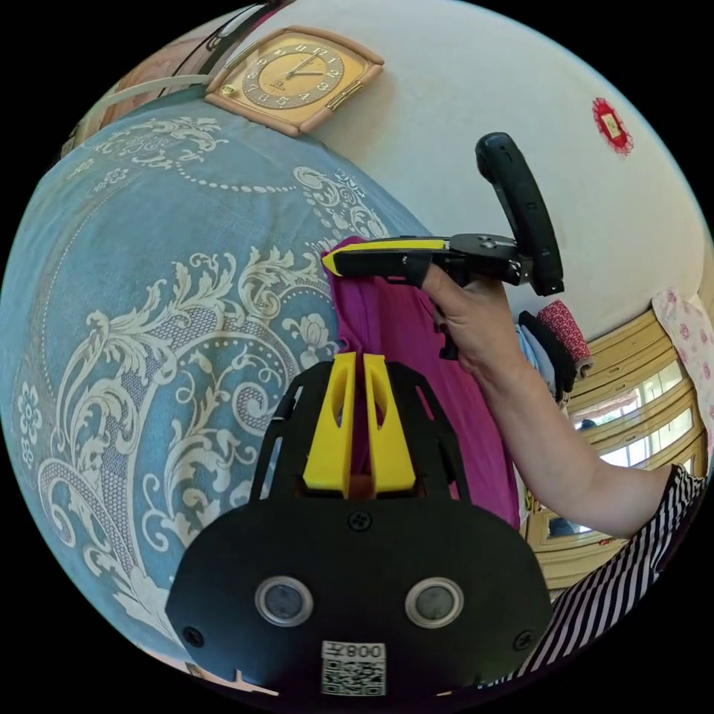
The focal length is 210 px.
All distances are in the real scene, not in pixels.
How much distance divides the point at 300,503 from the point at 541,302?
4.255 feet

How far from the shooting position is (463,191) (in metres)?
0.56

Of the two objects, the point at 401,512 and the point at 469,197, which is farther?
the point at 469,197

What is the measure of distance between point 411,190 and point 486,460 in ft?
2.86

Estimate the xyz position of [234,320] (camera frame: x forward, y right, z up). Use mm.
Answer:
(157, -108, 37)

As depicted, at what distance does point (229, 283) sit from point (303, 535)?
0.20m

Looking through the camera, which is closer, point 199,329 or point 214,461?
point 214,461

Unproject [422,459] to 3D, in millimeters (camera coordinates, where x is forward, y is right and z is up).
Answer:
(68, 22, -34)

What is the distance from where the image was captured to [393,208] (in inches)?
21.47

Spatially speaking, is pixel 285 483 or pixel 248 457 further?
pixel 248 457

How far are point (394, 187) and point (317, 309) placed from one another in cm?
69.0

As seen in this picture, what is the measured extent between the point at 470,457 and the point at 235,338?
1.387ft

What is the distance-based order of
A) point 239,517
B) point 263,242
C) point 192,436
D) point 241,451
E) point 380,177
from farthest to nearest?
point 380,177, point 263,242, point 241,451, point 192,436, point 239,517

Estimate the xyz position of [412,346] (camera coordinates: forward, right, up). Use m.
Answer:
(0.323, 0.080, 0.029)

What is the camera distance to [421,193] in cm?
58.9

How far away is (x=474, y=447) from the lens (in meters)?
0.38

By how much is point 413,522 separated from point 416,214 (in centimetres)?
88.8

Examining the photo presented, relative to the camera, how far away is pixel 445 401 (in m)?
0.34

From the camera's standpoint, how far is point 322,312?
0.23 m

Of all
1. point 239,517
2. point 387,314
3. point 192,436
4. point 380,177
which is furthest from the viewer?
point 380,177

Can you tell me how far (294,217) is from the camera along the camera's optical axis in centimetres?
25.0

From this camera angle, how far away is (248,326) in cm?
16.5

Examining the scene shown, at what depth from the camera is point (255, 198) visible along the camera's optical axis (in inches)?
8.29
